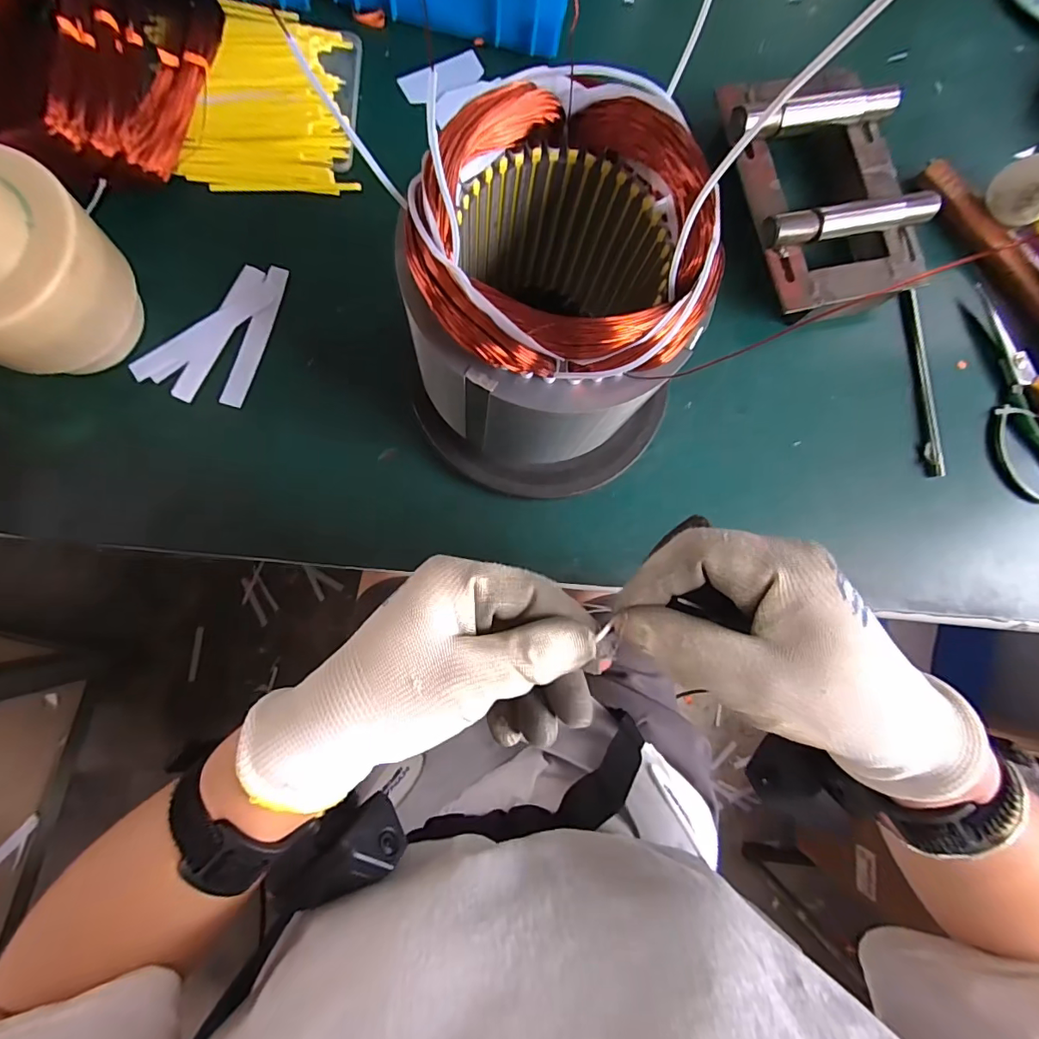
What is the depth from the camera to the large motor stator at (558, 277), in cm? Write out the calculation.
Opposite edges: (558, 67), (558, 499)
True span across the view ≈ 25.8 cm
Span in pixels = 499 − 67 = 432 px
Focal length ≈ 490 px
Depth = focal length × true span / span in pixels = 490 × 25.8 / 432 = 29.3 cm
